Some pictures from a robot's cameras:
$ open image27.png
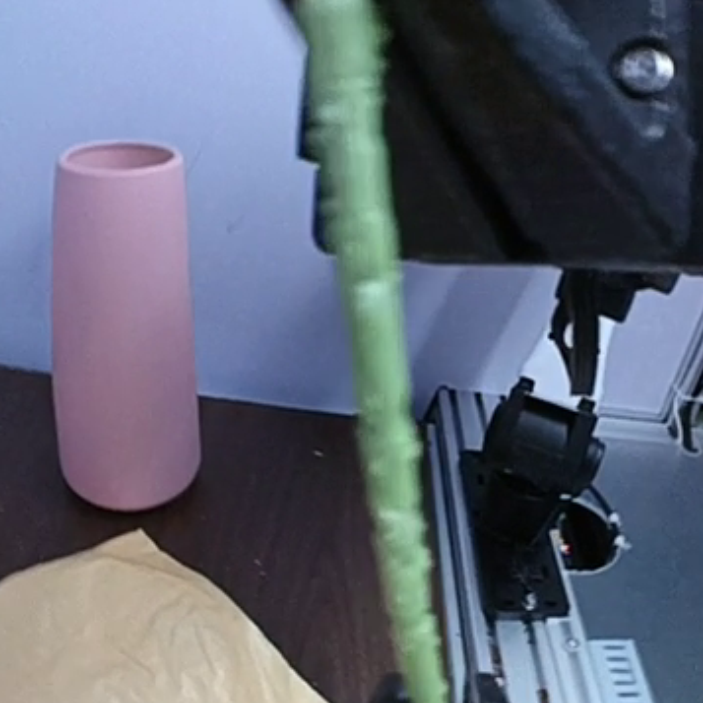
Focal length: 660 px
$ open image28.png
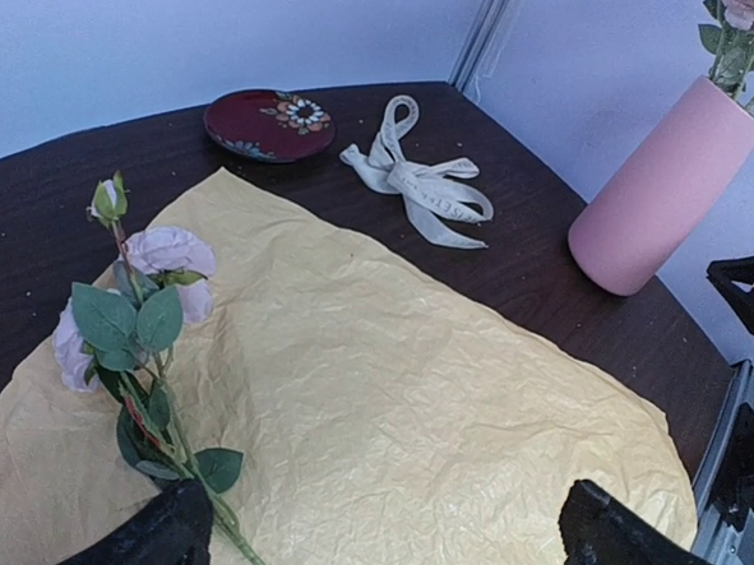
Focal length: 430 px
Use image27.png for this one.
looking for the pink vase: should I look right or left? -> left
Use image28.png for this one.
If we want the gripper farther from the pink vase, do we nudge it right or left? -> left
